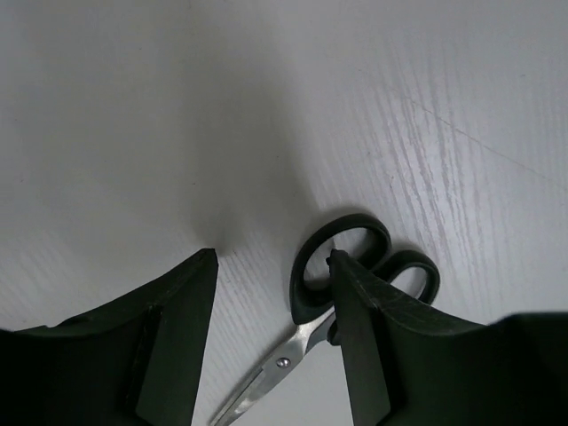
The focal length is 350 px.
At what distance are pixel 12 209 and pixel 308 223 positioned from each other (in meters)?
0.126

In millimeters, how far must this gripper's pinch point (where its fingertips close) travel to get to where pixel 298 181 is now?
34

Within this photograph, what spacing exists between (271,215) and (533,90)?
4.33 inches

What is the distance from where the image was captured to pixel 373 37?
0.120 meters

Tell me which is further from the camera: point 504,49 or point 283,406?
point 283,406

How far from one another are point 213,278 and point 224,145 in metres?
0.053

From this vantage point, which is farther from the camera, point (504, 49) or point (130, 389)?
point (504, 49)

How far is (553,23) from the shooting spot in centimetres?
11.8

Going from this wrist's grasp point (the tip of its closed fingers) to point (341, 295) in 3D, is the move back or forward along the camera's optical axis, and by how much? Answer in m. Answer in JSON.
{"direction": "back", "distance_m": 0.029}

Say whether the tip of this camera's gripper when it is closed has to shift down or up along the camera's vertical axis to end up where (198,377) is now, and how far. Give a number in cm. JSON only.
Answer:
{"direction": "down", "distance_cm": 3.9}

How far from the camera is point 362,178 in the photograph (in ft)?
0.461

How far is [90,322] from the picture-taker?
7.2cm

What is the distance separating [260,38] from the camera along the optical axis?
12.1 centimetres

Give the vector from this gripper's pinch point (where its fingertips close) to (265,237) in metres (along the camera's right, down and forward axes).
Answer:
(-0.003, -0.008, 0.002)

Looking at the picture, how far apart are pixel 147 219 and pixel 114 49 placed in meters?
0.066

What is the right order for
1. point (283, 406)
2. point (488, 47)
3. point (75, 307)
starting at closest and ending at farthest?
point (488, 47) < point (75, 307) < point (283, 406)

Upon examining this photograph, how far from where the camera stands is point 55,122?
0.132m

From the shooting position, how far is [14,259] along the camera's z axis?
0.513 feet

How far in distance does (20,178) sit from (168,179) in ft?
0.200

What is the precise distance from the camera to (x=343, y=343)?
4.61 inches

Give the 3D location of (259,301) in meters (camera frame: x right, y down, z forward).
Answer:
(-0.013, 0.039, 0.165)

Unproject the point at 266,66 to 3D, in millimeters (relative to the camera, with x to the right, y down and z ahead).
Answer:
(-7, -55, 124)

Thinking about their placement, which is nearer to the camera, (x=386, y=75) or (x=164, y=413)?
(x=164, y=413)

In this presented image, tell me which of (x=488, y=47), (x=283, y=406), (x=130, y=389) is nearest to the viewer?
(x=130, y=389)

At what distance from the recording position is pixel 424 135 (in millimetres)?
134

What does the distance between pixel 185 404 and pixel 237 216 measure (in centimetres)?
7.3

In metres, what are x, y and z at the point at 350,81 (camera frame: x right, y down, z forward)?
(0.023, -0.050, 0.126)
